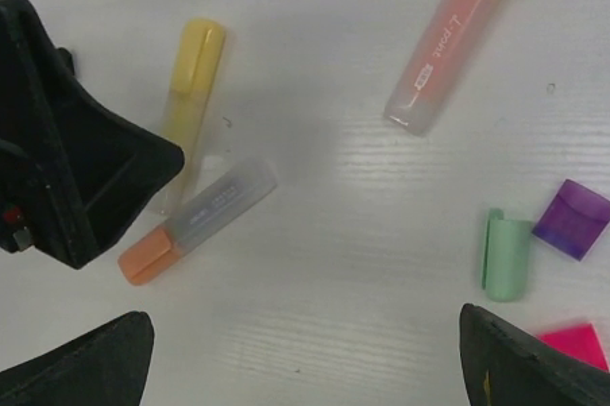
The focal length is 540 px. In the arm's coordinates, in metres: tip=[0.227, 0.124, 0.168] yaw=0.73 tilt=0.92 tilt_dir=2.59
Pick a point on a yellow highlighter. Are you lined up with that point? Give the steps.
Yellow highlighter: at (201, 46)
Where the gripper would land, going straight down: (408, 285)
Offset right in the image ≈ -0.112 m
Offset up in the image ≈ 0.137 m
Image right, in the arm's axes = (cos(yaw), sin(yaw)) = (cos(0.73), sin(0.73)) = (0.745, 0.667)
Image up, in the arm's axes = (-sin(yaw), cos(yaw)) = (-0.667, 0.745)
Move = offset right × image right + offset up × image up = -0.112 × (0.745, 0.667) + 0.137 × (-0.667, 0.745) = (-0.175, 0.027) m
Goal = tip + move = (0.227, 0.124) + (-0.175, 0.027) = (0.052, 0.151) m
Length of the move = √((-0.175)² + 0.027²) = 0.177 m
Lined up (within 0.02 m)? 0.177 ≥ 0.02, so no
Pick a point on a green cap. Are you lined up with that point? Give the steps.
Green cap: at (504, 269)
Where the gripper would land, going straight down: (408, 285)
Offset right in the image ≈ 0.048 m
Offset up in the image ≈ 0.009 m
Image right, in the arm's axes = (cos(yaw), sin(yaw)) = (cos(0.73), sin(0.73)) = (0.745, 0.667)
Image up, in the arm's axes = (-sin(yaw), cos(yaw)) = (-0.667, 0.745)
Move = offset right × image right + offset up × image up = 0.048 × (0.745, 0.667) + 0.009 × (-0.667, 0.745) = (0.030, 0.039) m
Goal = tip + move = (0.227, 0.124) + (0.030, 0.039) = (0.257, 0.163) m
Length of the move = √(0.030² + 0.039²) = 0.049 m
Lined up (within 0.02 m)? 0.049 ≥ 0.02, so no
